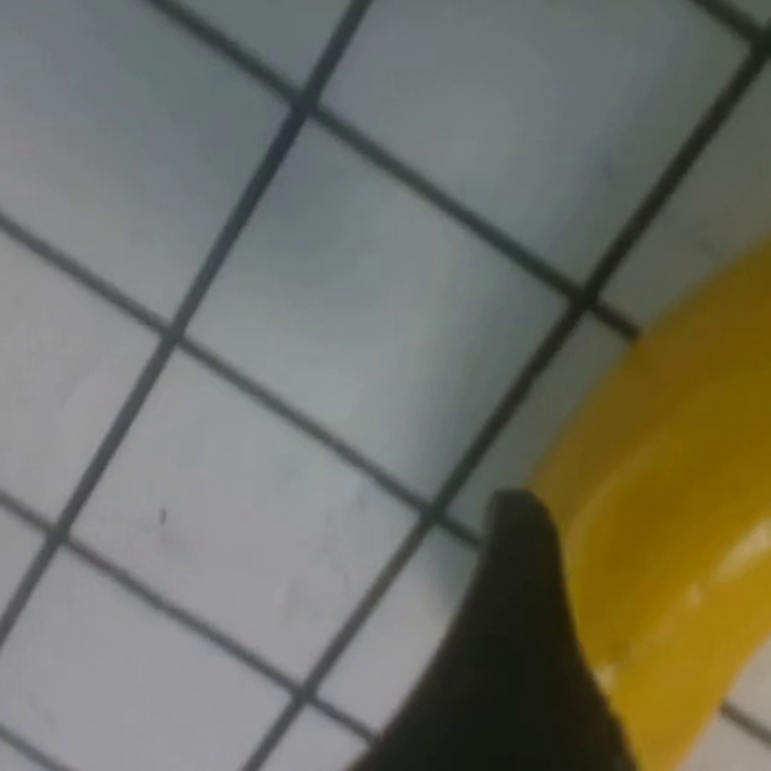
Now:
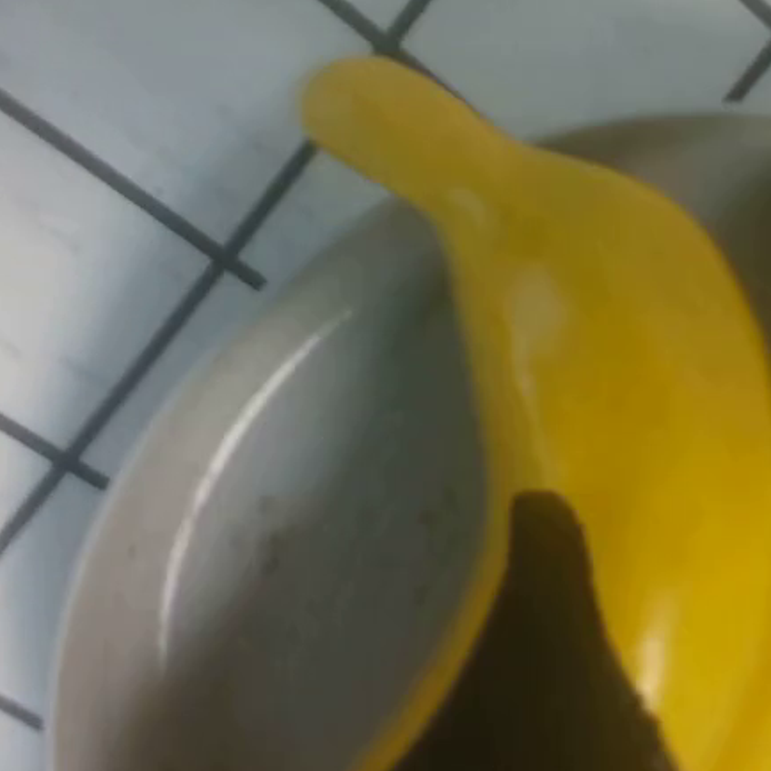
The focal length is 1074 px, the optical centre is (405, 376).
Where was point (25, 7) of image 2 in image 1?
out of view
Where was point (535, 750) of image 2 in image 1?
on the gripper
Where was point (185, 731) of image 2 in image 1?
out of view
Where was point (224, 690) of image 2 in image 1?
out of view
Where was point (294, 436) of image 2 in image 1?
out of view
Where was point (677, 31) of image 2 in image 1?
out of view
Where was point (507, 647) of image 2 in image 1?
on the gripper
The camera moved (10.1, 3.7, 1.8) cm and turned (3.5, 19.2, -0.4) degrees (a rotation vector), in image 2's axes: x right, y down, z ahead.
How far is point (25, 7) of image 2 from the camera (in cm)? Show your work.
In image 1: out of view, so can't triangulate
Estimated depth: about 15.2 cm
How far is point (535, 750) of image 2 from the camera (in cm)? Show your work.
In image 1: it moves with the camera, so can't triangulate
Estimated depth: about 7.3 cm
